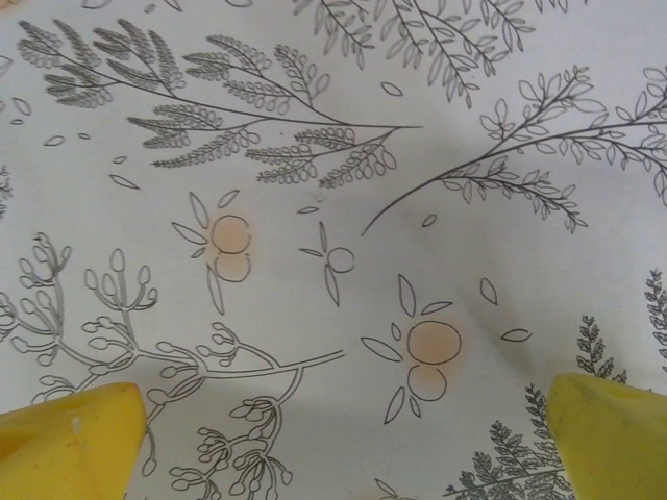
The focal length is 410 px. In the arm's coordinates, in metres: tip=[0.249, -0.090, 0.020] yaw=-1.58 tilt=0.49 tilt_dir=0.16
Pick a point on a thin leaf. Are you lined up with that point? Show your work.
Thin leaf: at (376, 346)
Going straight down, the gripper lands at: (347, 388)
Offset right in the image ≈ 0.008 m
Offset up in the image ≈ 0.010 m
Image right, in the arm's axes = (cos(yaw), sin(yaw)) = (cos(-1.58), sin(-1.58)) = (-0.009, -1.000)
Image up, in the arm's axes = (-sin(yaw), cos(yaw)) = (1.000, -0.009)
Move = offset right * image right + offset up * image up = 0.008 * (-0.009, -1.000) + 0.010 * (1.000, -0.009) = (0.010, -0.008) m
New position = tip + move = (0.249, -0.090) + (0.010, -0.008) = (0.259, -0.098) m
Distance to move = sqrt(0.010^2 + (-0.008)^2) = 0.013 m
Lined up (within 0.02 m)? 0.013 < 0.02, so yes
